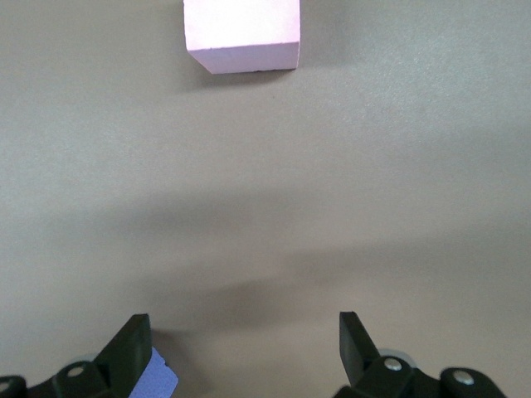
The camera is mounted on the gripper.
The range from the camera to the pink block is 16.3 centimeters.
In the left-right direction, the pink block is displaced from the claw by 0.6 centimeters to the left.
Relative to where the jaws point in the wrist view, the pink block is 14.3 centimeters up.
